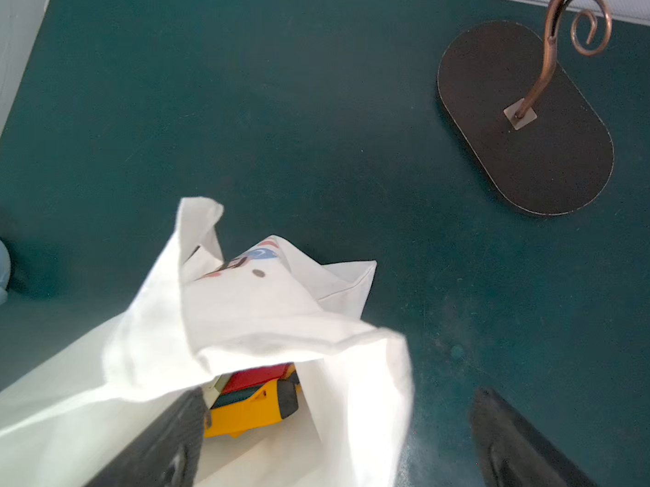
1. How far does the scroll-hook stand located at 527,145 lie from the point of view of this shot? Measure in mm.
327
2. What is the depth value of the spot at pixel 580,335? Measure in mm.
319
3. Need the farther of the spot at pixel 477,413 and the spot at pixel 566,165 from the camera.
spot at pixel 566,165
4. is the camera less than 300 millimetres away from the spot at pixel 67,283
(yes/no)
No.
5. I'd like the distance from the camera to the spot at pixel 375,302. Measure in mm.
364
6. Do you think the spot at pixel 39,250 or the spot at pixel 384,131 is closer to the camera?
spot at pixel 384,131
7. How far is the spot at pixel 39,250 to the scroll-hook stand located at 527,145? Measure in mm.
677
